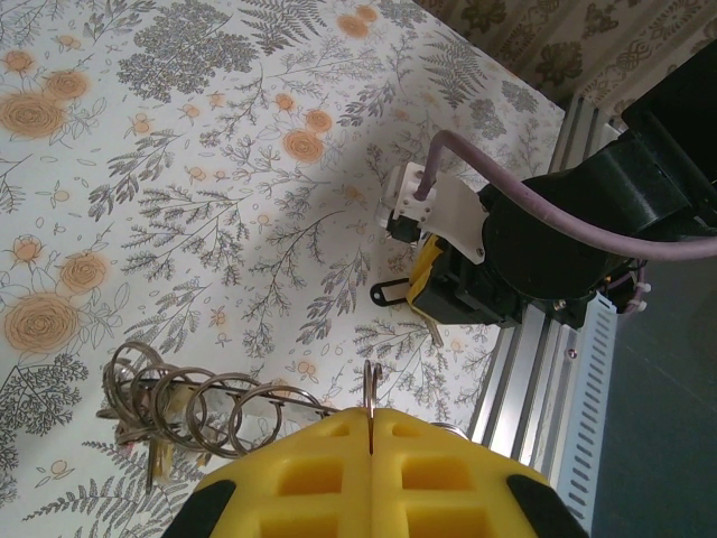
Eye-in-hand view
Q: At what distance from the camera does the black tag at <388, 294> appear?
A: 15.3 in
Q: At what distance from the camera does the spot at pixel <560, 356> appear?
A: 16.9 in
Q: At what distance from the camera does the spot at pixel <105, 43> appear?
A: 15.5 in
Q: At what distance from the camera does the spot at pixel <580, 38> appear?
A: 24.2 in
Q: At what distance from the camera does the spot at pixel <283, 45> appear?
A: 18.8 in
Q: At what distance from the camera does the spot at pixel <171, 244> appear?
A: 13.2 in
